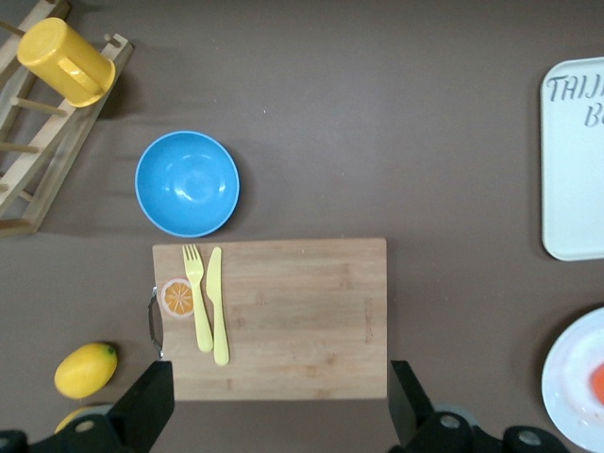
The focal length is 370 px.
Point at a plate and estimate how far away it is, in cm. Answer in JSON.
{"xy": [573, 85], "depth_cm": 48.3}
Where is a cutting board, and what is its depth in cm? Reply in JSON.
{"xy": [305, 299], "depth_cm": 51.7}
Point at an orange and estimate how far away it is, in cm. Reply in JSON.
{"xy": [176, 294], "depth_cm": 52.0}
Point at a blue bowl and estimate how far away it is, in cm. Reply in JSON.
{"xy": [187, 176], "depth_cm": 50.3}
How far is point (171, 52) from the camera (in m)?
0.496
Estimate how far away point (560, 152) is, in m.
0.493
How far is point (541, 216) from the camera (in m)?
0.505
